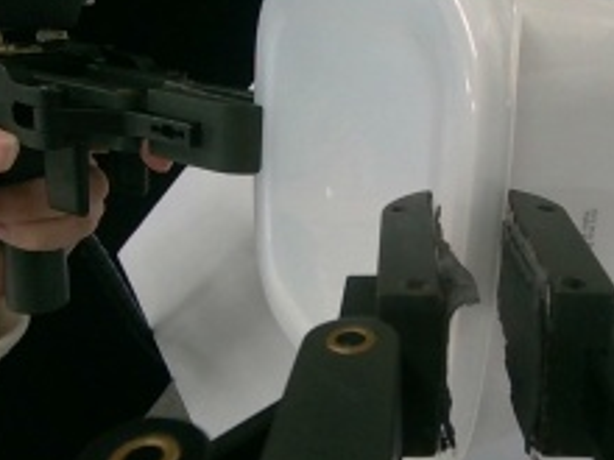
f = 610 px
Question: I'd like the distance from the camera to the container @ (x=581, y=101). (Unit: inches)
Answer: Estimated at 4.8 inches.

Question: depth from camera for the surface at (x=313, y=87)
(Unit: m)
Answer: 0.185 metres, roughly.

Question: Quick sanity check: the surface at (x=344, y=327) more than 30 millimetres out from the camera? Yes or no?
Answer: yes

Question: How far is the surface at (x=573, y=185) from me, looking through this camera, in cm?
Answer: The surface at (x=573, y=185) sits about 13.0 centimetres away.

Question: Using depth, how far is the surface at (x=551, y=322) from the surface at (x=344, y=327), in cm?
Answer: Straight line: 2.6 centimetres.

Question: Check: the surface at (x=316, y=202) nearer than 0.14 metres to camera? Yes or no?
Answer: no

